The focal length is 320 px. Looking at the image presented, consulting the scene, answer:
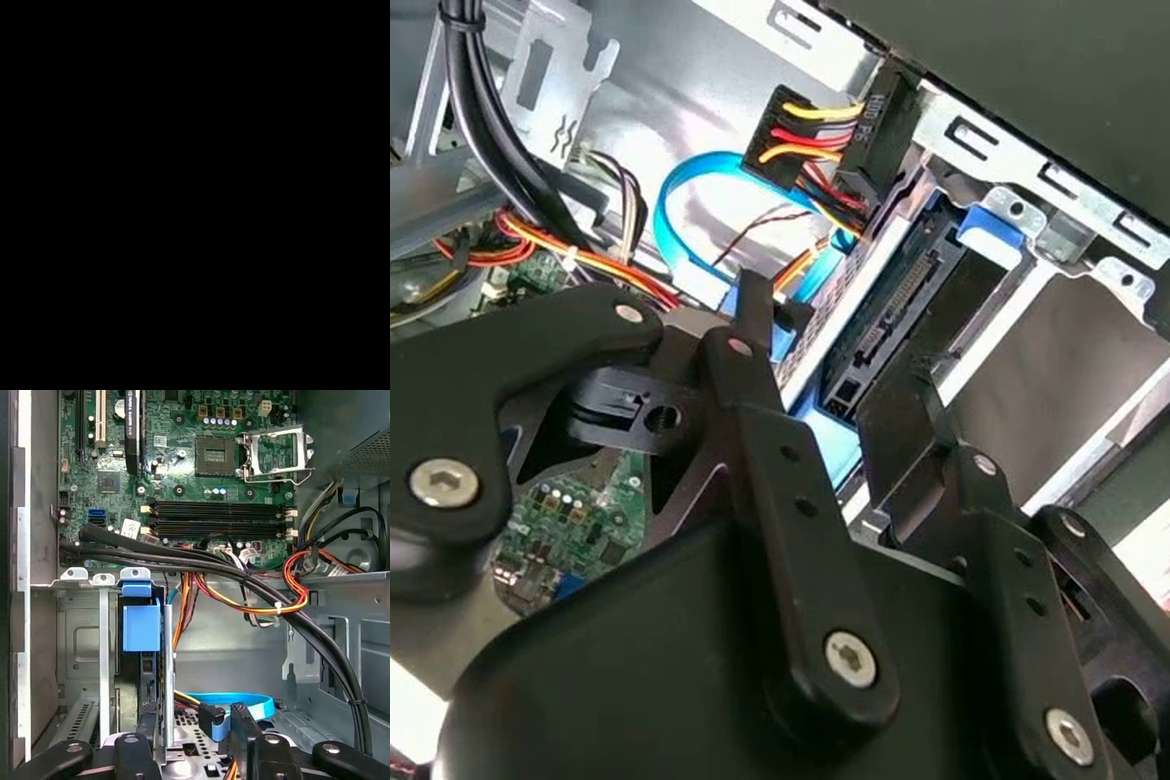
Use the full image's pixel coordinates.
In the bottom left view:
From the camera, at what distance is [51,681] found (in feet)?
0.924

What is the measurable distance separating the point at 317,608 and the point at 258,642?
0.258 ft

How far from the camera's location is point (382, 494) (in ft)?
1.233

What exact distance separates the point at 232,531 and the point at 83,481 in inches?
6.20

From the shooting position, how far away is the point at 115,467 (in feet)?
1.047

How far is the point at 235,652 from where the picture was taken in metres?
0.353

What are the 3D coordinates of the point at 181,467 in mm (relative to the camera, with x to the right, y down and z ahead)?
(-14, -121, 331)

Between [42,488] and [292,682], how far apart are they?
1.044 ft

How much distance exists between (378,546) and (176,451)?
24.7cm

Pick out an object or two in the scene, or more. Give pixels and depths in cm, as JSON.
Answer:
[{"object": "grey drive cage", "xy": [241, 649], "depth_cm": 35.5}]

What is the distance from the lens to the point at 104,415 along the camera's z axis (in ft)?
1.001

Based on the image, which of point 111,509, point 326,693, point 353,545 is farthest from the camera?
point 353,545

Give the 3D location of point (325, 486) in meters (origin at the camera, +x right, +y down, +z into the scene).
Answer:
(0.143, -0.109, 0.361)

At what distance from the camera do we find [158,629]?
0.184 meters

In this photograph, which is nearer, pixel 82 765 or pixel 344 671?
pixel 82 765

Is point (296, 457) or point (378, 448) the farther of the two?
point (296, 457)

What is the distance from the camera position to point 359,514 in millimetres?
374

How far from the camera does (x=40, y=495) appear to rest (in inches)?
10.16
